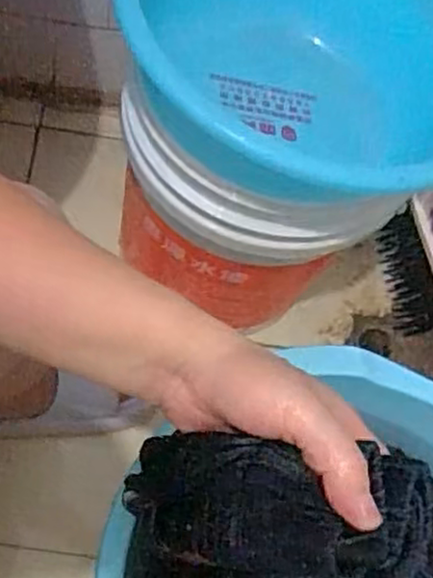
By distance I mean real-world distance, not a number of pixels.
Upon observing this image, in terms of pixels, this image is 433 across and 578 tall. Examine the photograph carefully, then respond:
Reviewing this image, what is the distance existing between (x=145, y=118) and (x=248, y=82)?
0.445ft

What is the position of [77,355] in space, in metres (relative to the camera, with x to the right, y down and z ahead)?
(-0.072, 0.035, 0.336)

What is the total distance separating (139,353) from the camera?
32.7cm

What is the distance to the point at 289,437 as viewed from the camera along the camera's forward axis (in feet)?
0.99

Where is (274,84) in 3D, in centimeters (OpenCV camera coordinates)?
(5.3, -20.2, 70.1)

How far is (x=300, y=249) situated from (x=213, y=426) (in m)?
0.34

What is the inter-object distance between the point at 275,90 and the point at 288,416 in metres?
0.48

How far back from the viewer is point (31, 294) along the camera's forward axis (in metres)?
0.33

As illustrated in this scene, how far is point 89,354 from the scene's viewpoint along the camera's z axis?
0.33m

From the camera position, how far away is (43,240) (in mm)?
338

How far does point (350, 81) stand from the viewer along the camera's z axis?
698 millimetres

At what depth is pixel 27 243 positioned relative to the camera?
33.7 centimetres

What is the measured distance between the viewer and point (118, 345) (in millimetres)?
329

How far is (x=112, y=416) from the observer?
80.9cm

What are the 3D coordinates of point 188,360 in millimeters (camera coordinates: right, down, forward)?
(-15, 35, 320)
